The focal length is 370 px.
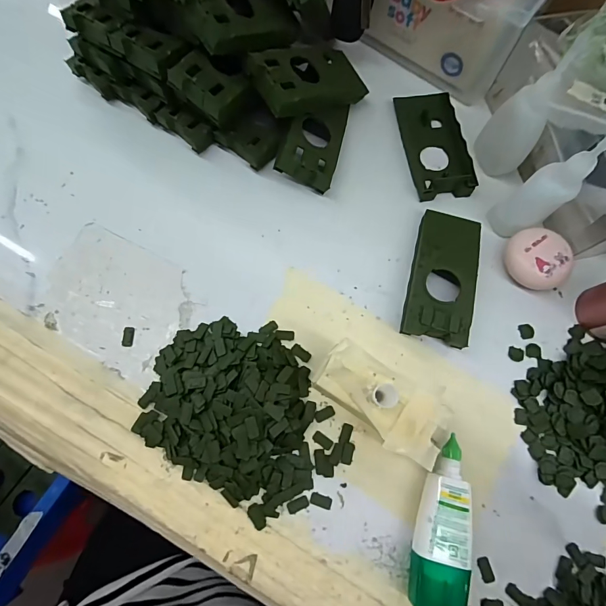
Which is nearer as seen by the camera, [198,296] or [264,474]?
[264,474]

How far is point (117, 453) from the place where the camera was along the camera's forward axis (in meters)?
0.25

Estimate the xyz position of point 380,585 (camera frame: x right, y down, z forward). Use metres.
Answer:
(0.049, 0.178, 0.232)

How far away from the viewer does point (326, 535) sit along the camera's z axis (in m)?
0.24

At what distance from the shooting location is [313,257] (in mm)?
295

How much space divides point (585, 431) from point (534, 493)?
56mm

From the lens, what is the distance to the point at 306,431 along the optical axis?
0.26m

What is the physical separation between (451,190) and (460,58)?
11.9 centimetres

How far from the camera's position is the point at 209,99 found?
0.870 ft

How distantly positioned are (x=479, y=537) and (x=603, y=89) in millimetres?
304

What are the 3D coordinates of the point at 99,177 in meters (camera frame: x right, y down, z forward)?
(-0.170, -0.105, 0.309)

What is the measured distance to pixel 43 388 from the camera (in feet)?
0.82

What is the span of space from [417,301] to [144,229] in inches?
8.71

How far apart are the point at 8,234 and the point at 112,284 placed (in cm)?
9.3

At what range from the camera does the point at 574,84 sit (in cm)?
24.1

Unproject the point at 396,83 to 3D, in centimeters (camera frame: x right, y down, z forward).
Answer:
(8.7, -20.4, 34.3)

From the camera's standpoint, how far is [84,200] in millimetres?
302

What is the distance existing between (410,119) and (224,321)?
244mm

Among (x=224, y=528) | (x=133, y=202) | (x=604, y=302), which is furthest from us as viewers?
(x=133, y=202)

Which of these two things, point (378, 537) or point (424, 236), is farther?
point (424, 236)

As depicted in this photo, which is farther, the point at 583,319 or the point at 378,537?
the point at 583,319

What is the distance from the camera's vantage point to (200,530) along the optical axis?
237 mm

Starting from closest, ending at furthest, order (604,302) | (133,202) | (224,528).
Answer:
1. (224,528)
2. (604,302)
3. (133,202)
